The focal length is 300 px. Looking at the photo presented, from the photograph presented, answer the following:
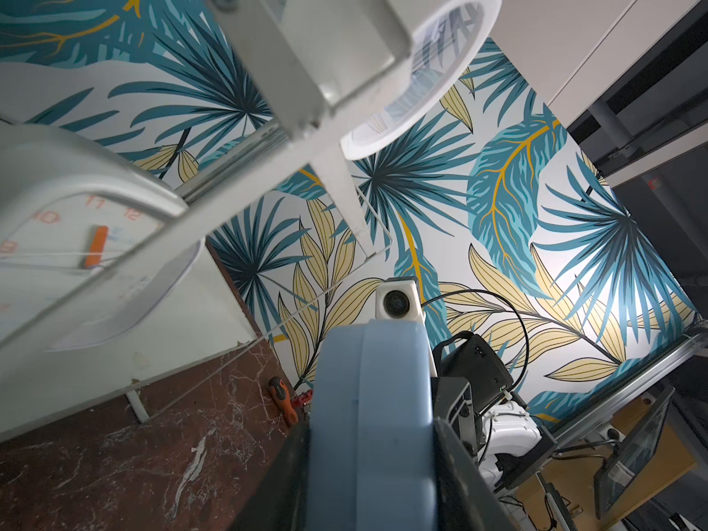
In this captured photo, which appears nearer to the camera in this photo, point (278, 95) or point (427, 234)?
point (278, 95)

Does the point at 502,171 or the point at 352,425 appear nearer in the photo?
the point at 352,425

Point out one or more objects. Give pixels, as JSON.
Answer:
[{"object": "clock", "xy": [371, 413]}]

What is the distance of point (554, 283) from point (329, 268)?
58.4 centimetres

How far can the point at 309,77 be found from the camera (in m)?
0.068

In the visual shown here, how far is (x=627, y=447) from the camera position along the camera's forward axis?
555mm

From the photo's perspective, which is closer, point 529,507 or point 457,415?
point 457,415

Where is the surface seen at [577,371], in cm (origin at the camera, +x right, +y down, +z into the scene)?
(56.3, 25.0, 71.9)

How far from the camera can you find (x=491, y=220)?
761 mm

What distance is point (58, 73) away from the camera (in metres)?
0.472

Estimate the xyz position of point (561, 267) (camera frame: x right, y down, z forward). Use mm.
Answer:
(532, 4, 734)

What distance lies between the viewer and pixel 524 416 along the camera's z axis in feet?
1.485

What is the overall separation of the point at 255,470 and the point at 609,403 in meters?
0.799

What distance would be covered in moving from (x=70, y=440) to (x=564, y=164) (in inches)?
40.12

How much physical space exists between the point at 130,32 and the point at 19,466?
0.549 m

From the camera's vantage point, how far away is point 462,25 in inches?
5.03

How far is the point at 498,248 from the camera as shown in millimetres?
755

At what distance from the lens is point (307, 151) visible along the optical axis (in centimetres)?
7.3
